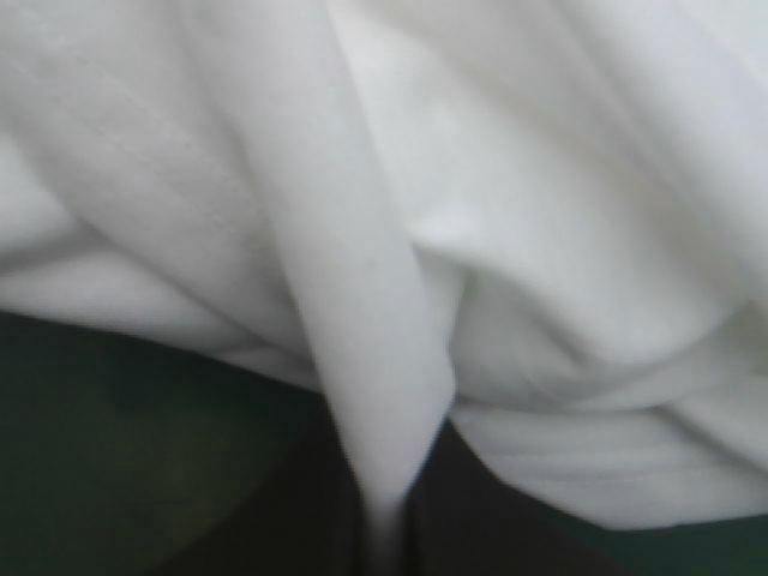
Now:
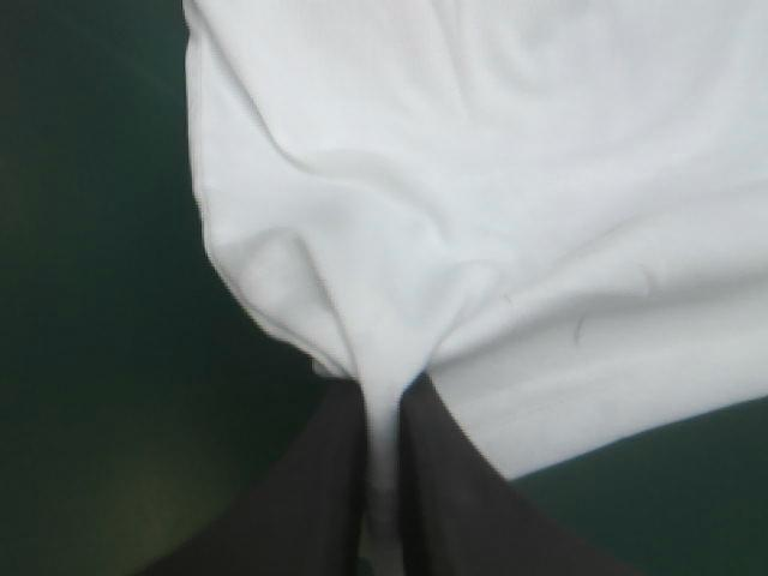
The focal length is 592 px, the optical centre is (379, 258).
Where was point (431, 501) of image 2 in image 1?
on the gripper
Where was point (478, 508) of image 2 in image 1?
on the gripper
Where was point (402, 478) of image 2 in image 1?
on the gripper
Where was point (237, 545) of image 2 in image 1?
on the gripper
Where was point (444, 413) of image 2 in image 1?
on the gripper
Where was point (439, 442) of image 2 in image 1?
on the gripper
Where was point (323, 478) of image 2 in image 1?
on the gripper
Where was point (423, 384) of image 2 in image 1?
on the gripper
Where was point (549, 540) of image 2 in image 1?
on the gripper
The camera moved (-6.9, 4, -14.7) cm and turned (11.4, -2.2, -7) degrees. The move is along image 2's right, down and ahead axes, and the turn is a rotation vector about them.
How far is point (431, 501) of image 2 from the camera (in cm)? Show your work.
Same point in image 1: it moves with the camera, so can't triangulate
Estimated depth ≈ 7.4 cm
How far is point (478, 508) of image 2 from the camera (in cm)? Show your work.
Same point in image 1: it moves with the camera, so can't triangulate
Estimated depth ≈ 7.2 cm
